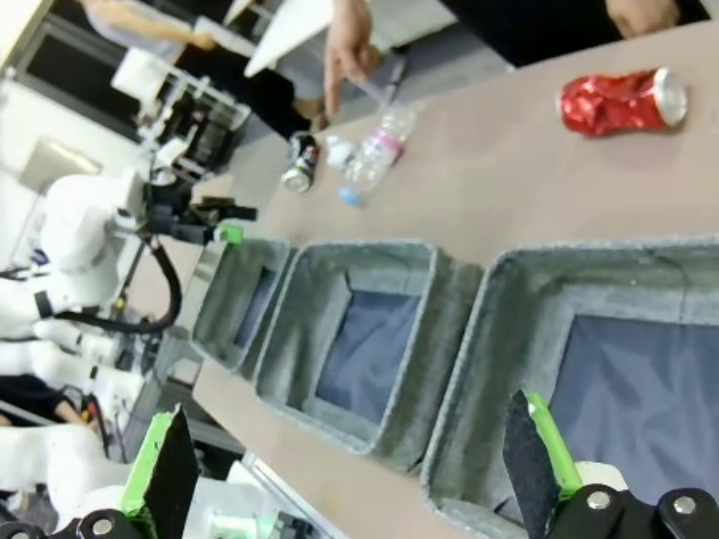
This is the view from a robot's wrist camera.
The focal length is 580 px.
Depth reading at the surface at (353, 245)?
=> 69.2 cm.
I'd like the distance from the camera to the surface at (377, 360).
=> 68.8 cm.
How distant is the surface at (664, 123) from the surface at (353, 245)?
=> 37.8 cm.
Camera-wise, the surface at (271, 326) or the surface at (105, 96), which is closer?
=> The surface at (271, 326).
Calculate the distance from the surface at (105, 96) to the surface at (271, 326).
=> 655.3 cm.
